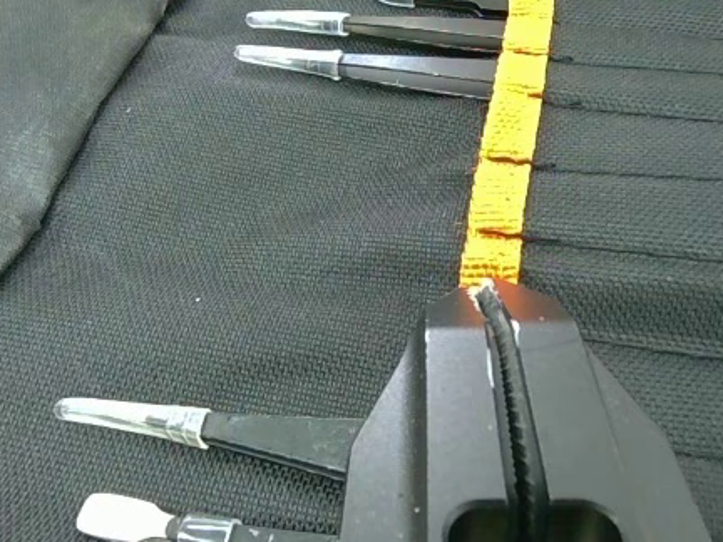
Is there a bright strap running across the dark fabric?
Yes, there is.

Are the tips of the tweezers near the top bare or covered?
They are covered with clear plastic caps.

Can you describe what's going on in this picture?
A dark fabric tool holder is laid out flat, with several slim black tools held along a yellow-orange strap. Some of the tools have clear covers on their tips, and one near the bottom has a pale, flat end. A dark gripper reaches in from the bottom edge.

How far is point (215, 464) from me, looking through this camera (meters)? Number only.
0.101

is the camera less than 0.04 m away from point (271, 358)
Nope.

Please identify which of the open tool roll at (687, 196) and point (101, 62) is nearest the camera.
open tool roll at (687, 196)

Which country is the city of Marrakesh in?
Marrakesh is in Morocco.

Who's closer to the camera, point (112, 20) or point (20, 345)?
point (20, 345)

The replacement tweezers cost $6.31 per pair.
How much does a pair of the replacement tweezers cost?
A pair of the replacement tweezers costs $6.31.

